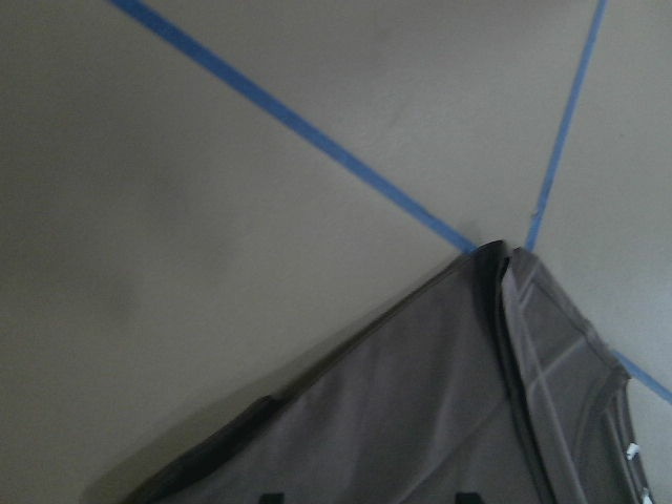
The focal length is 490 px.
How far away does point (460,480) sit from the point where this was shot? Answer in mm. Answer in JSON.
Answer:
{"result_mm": 323}
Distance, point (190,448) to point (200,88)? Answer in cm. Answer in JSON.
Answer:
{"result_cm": 17.5}
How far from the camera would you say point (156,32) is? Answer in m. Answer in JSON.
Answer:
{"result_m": 0.231}
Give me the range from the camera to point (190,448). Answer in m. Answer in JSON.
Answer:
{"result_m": 0.235}
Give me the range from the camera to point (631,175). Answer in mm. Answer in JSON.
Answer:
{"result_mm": 439}
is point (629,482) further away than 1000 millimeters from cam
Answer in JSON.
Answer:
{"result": false}
